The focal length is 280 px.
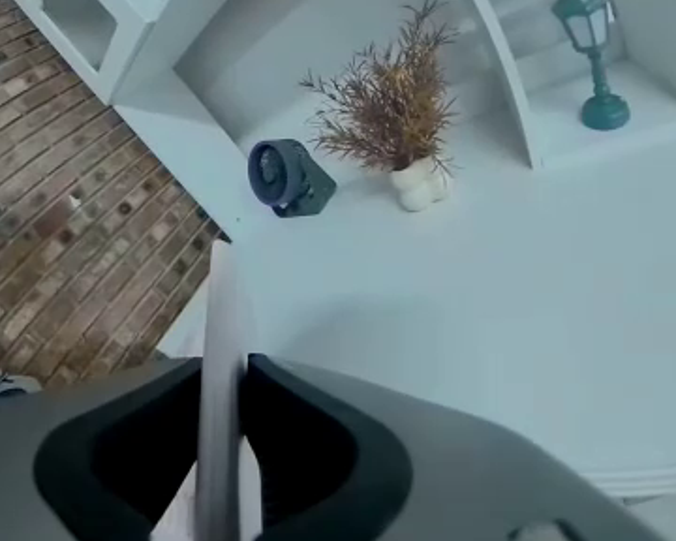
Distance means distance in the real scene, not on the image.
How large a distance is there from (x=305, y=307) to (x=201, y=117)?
646 millimetres

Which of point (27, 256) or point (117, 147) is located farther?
point (117, 147)

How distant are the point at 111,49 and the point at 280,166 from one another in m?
0.446

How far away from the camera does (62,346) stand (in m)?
0.464

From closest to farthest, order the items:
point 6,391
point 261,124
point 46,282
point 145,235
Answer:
point 6,391 → point 46,282 → point 145,235 → point 261,124

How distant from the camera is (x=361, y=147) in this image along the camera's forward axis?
427 millimetres

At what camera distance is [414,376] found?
311 millimetres

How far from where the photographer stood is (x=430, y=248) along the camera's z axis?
0.415 meters

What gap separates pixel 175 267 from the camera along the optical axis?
74.5 centimetres

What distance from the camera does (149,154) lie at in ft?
2.221

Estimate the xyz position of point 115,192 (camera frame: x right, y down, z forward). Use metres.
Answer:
(-0.594, -0.205, 0.590)

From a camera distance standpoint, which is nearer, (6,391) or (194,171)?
(6,391)

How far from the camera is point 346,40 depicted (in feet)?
1.802

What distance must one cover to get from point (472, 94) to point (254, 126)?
601 millimetres

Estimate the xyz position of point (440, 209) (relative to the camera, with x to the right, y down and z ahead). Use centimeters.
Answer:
(16.2, -9.0, 45.4)

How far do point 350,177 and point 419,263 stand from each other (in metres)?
0.346

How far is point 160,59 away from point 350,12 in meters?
0.469

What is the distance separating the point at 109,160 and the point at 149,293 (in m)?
0.408

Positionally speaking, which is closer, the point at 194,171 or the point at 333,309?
the point at 333,309

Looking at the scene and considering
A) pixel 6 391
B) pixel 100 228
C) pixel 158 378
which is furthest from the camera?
pixel 100 228

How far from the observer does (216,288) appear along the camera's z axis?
108 millimetres

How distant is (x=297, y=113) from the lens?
2.372 feet

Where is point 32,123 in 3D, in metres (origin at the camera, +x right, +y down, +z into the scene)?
(-0.744, -0.366, 0.376)
